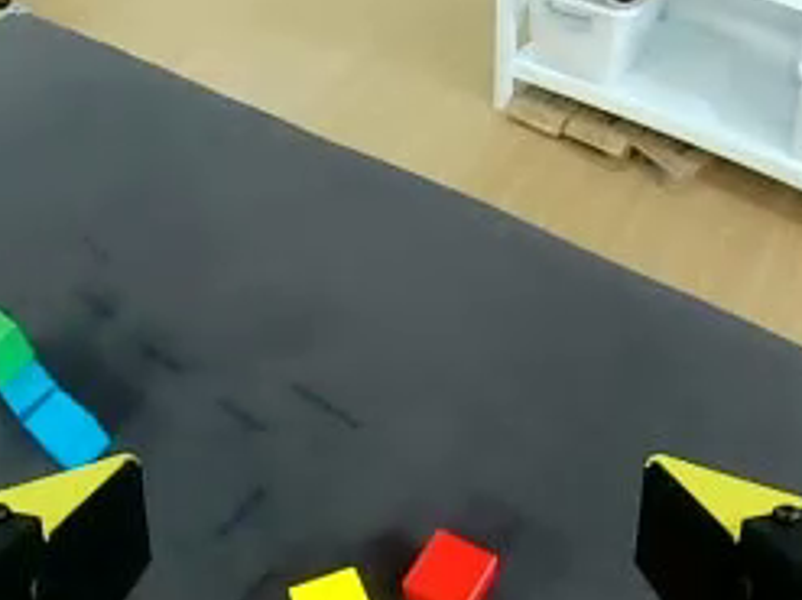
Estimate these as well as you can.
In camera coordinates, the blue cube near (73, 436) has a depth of 12.4 in.
